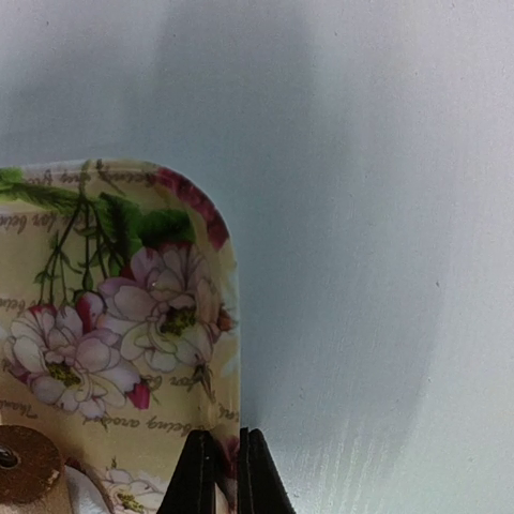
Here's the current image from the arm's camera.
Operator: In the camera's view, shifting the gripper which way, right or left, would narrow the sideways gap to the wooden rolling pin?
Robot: left
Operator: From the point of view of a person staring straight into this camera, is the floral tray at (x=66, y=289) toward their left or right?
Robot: right
